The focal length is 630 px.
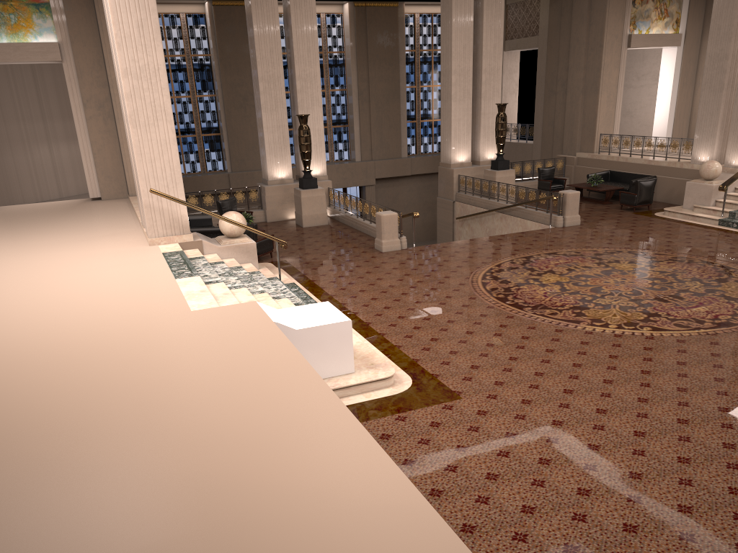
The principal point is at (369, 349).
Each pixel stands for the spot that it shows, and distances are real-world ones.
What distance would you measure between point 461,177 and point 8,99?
49.3 ft

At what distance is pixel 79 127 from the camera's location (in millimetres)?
15497

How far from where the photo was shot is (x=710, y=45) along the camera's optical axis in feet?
52.4

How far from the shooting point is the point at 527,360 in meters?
8.08

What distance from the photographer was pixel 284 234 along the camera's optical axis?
16082 millimetres

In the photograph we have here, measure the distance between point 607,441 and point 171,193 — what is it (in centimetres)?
806

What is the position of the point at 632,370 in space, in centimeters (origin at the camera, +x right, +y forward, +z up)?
(318, 766, -26)

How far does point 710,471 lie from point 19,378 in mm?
6260

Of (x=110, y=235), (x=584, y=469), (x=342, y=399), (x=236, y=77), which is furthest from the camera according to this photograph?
(x=236, y=77)

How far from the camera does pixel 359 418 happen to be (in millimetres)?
6822

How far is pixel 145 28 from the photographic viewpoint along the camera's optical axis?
32.1 feet

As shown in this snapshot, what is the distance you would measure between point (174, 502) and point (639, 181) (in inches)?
626

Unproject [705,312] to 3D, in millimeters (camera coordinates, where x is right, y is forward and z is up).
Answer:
(5014, 9449, 543)

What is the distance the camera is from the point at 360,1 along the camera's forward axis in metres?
23.2

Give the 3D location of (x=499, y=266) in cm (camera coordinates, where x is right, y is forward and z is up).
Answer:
(254, 1240, 163)

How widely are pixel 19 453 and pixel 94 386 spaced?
1.11m

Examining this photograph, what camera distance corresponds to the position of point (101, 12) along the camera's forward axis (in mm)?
14265

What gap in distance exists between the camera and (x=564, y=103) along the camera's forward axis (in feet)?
70.5

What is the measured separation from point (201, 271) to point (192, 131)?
51.7 feet

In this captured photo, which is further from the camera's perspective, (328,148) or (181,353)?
(328,148)

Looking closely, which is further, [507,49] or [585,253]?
[507,49]

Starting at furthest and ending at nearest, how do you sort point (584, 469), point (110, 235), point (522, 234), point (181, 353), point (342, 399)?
1. point (522, 234)
2. point (110, 235)
3. point (342, 399)
4. point (181, 353)
5. point (584, 469)

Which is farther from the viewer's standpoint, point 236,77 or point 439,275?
point 236,77
